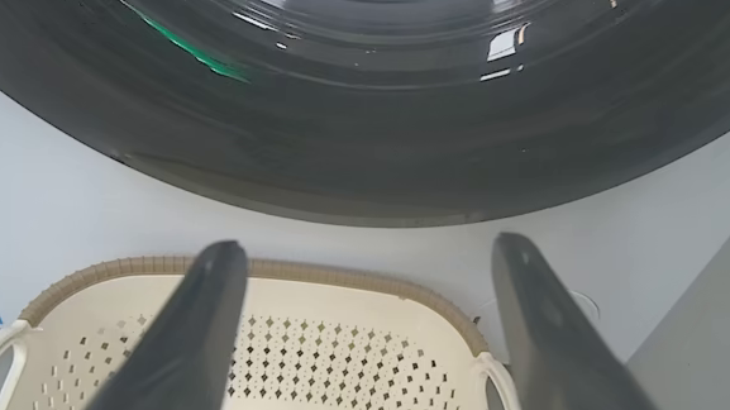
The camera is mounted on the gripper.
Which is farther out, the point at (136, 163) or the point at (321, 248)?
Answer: The point at (321, 248)
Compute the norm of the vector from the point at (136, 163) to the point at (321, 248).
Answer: 14.0 cm
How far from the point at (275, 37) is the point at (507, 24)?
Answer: 11.6 cm
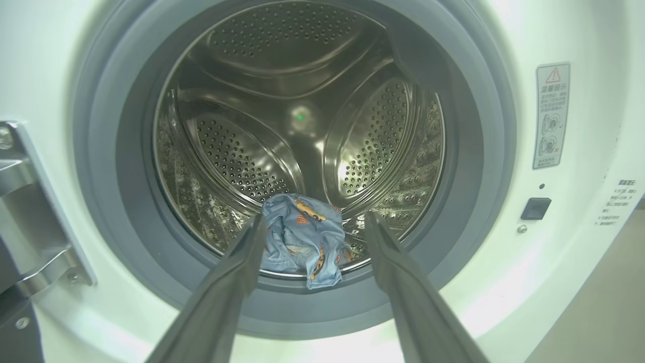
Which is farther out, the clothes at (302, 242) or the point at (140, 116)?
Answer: The clothes at (302, 242)
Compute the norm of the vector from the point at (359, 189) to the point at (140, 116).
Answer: 42.7 cm
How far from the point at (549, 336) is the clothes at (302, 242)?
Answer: 31.0 cm
